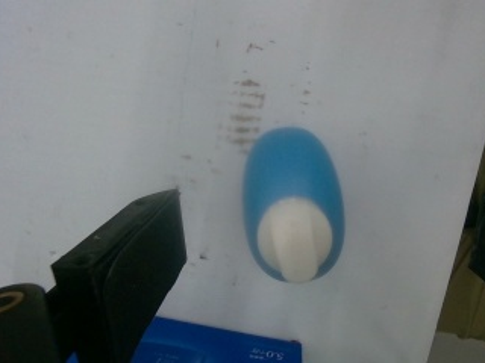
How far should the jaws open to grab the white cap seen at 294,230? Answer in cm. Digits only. 3.3
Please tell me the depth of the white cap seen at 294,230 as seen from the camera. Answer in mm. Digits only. 137
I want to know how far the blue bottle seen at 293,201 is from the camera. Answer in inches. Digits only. 5.8
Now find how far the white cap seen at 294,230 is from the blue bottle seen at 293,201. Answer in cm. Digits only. 1.5
